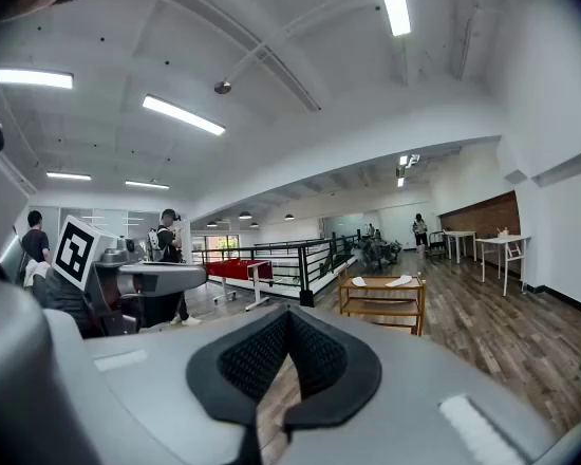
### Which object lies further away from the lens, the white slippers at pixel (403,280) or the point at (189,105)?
point at (189,105)

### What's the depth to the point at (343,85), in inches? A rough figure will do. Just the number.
76

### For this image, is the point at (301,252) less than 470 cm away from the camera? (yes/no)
yes

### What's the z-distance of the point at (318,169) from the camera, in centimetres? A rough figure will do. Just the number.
251

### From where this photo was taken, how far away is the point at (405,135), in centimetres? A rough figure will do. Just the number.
171

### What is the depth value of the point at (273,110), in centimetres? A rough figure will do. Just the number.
263

